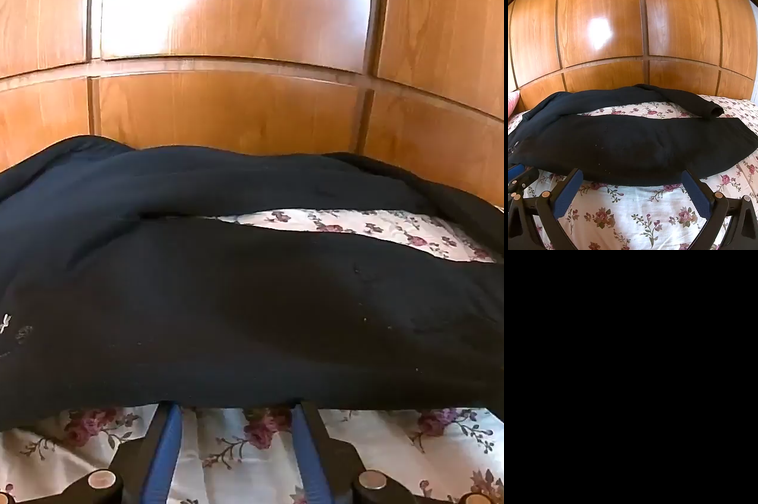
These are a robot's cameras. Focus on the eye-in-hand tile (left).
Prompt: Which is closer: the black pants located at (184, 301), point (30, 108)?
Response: the black pants located at (184, 301)

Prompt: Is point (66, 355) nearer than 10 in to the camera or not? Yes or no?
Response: yes

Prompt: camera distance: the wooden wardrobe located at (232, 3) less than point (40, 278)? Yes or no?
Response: no

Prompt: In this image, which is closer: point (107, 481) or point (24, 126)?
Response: point (107, 481)

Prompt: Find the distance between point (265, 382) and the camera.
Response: 4.9 in

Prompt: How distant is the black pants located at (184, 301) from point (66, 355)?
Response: 3.0 in

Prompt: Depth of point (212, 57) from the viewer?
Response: 17.4 in

